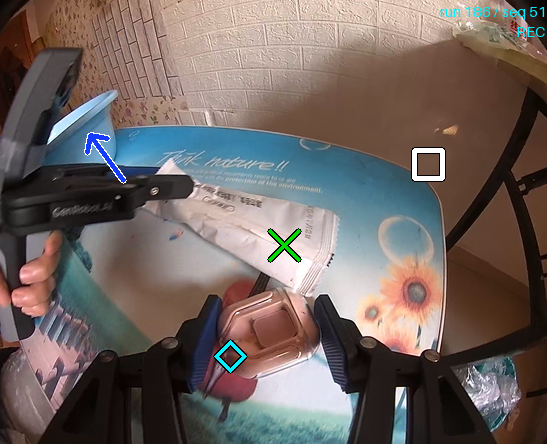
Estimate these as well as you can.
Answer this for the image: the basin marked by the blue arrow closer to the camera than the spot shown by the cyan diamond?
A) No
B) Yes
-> A
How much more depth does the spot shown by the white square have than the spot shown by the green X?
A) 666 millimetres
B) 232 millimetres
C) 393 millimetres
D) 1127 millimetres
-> C
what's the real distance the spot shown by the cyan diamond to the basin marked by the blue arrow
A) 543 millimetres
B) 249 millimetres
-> B
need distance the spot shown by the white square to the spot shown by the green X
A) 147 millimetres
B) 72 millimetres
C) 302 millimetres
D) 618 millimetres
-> D
